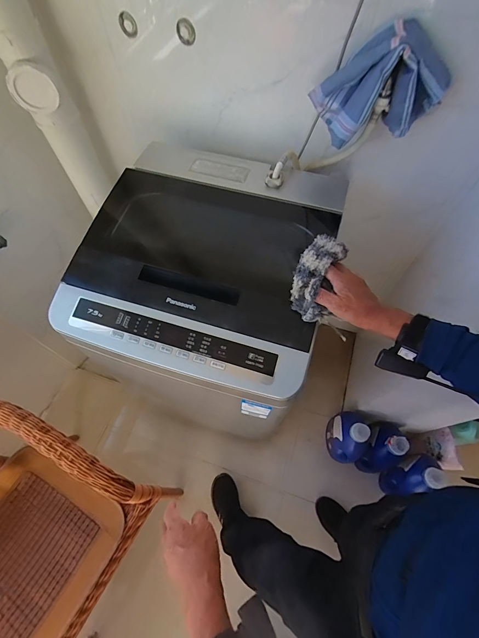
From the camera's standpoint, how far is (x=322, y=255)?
53.0cm

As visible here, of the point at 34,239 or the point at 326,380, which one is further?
the point at 326,380

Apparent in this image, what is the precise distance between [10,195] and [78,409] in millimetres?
859

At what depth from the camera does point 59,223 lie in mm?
1157

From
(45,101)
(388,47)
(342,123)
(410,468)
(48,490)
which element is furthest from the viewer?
(410,468)

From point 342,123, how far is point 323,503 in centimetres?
125.9

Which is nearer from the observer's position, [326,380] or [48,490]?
[48,490]

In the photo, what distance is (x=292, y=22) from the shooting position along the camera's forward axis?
2.161ft

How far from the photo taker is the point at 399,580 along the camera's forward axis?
1.085 ft

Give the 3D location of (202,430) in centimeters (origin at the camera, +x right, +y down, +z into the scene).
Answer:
(-15.8, 47.6, 130.6)

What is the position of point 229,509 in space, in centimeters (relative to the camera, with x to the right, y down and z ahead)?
(-3.4, 68.5, 110.1)

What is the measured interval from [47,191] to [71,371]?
72.0 centimetres

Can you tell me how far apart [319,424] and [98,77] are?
145.4cm

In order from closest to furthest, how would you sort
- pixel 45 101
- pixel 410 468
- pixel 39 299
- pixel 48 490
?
pixel 45 101 → pixel 48 490 → pixel 410 468 → pixel 39 299

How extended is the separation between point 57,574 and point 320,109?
1316 mm

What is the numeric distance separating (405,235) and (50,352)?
1.400 m

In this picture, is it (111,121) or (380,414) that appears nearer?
(111,121)

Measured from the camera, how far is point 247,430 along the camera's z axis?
51.83 inches

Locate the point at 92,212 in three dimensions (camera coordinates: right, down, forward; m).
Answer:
(-0.532, -0.387, 1.106)

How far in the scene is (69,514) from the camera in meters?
0.859

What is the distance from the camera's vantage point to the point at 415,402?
1013 mm

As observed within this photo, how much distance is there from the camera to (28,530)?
2.798 feet

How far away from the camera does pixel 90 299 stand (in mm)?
634
